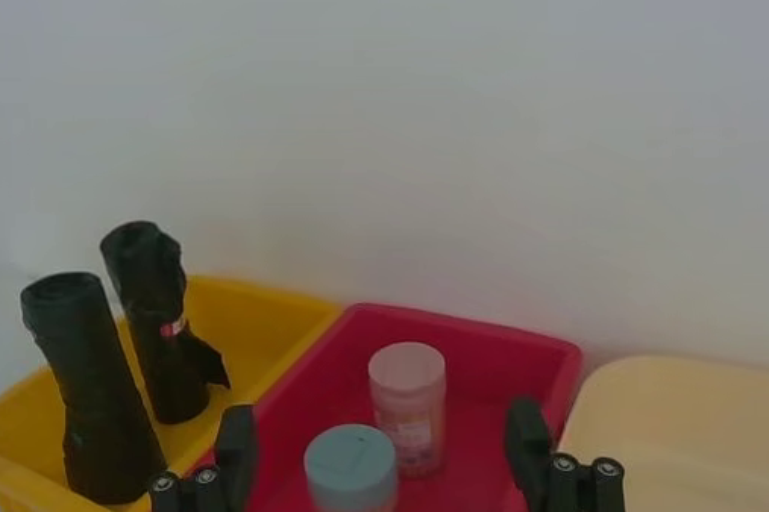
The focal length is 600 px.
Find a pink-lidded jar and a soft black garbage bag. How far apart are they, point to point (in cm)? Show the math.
Pink-lidded jar: at (405, 370), depth ≈ 38.2 cm
Soft black garbage bag: at (143, 258), depth ≈ 40.3 cm
Gap across the image ≈ 19.0 cm
Depth gap = 40.3 - 38.2 = 2.1 cm
Total distance = √(gap across the image² + depth gap²) = √(19.0² + 2.1²) = 19.1 cm
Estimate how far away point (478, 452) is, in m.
0.419
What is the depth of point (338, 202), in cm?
46.2
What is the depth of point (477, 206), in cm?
40.9
